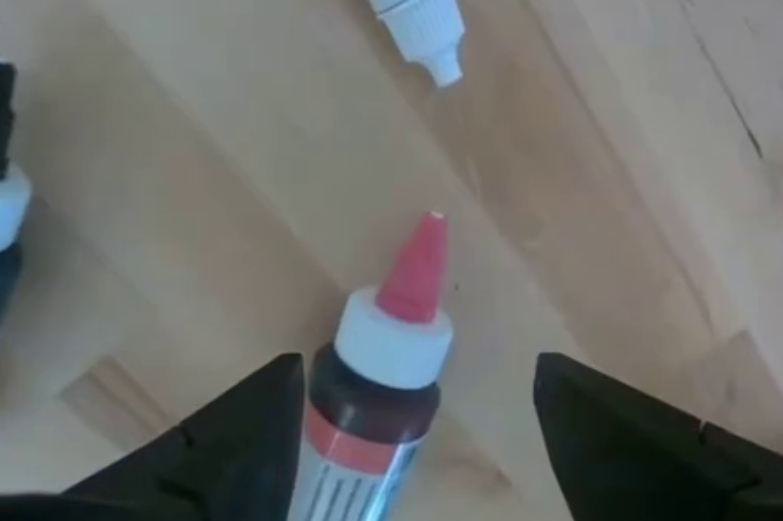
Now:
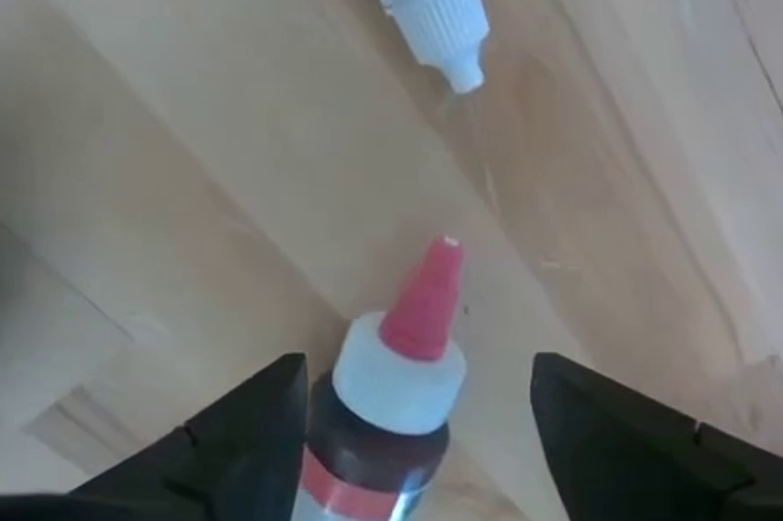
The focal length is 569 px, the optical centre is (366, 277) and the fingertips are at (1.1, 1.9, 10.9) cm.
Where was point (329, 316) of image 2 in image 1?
[329, 288]
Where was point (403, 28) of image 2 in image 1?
[392, 31]
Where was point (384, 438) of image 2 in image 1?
[381, 392]
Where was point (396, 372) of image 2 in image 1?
[391, 334]
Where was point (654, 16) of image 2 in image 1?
[612, 17]
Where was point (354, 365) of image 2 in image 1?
[354, 331]
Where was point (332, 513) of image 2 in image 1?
[333, 463]
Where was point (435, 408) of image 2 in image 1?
[426, 365]
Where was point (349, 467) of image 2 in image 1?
[350, 420]
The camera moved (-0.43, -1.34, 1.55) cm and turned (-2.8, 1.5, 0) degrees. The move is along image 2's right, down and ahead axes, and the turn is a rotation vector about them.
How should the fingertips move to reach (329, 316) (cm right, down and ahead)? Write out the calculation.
Match in image 1: (329, 288)
Lens distortion: small
Without the rotation = (329, 288) rotated by (2.8, -1.5, 0) degrees = (314, 260)
Shift in y = 260 - 316 = -56 px
Pixels from centre = 260 - 277 = -17 px
Depth = (focal length × move down - pixels from centre × move ahead) / shift = (569 × (-1.34) - (-17) × 1.55) / (-56) = (-762.46 - (-26.35)) / (-56) = -736.11 / (-56) = 13.1 cm
Right of the camera = (x - centre x) × depth / focal length = (329 - 366) × 13.1 / 569 = -0.9 cm
Down from the camera = (y - centre y) × depth / focal length = (316 - 277) × 13.1 / 569 = 0.9 cm
Offset = (right, down, depth) - fingertips = (-0.9, 0.9, 13.1) - (1.1, 1.9, 10.9) = (-2.0, -1.0, 2.2) cm
Between the fingers? no
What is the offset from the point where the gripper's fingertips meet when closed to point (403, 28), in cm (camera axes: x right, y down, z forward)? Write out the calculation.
Match in image 1: (392, 31)
Lens distortion: small
Without the rotation = (392, 31) rotated by (2.8, -1.5, 0) degrees = (378, -3)
Shift in y = -3 - 28 = -31 px
Pixels from centre = -3 - 277 = -280 px
Depth = (focal length × move down - pixels from centre × move ahead) / shift = (569 × (-1.34) - (-280) × 1.55) / (-31) = (-762.46 - (-434)) / (-31) = -328.46 / (-31) = 10.6 cm
Right of the camera = (x - centre x) × depth / focal length = (403 - 366) × 10.6 / 569 = 0.7 cm
Down from the camera = (y - centre y) × depth / focal length = (28 - 277) × 10.6 / 569 = -4.6 cm
Offset = (right, down, depth) - fingertips = (0.7, -4.6, 10.6) - (1.1, 1.9, 10.9) = (-0.4, -6.5, -0.3) cm
Between the fingers? no
